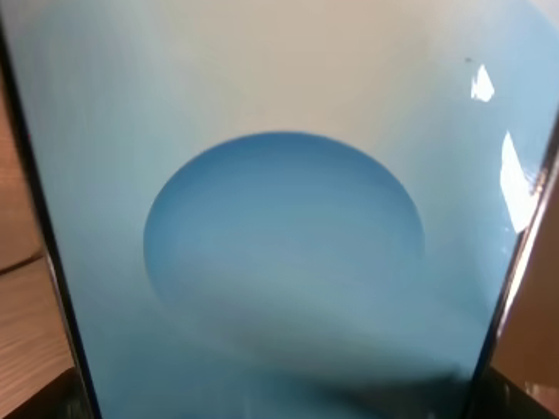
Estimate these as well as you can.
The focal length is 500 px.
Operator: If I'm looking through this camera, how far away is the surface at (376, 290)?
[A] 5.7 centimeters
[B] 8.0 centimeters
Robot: B
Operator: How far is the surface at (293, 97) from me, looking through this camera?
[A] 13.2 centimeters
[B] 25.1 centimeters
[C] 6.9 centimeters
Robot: C
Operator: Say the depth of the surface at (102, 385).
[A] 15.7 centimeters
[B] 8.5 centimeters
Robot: B
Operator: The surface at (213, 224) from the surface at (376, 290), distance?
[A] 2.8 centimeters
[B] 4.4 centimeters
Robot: A
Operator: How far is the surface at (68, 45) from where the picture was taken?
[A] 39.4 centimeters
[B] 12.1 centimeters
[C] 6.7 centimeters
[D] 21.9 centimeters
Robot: C
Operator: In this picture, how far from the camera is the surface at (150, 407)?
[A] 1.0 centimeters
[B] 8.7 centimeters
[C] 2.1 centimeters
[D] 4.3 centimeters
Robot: B
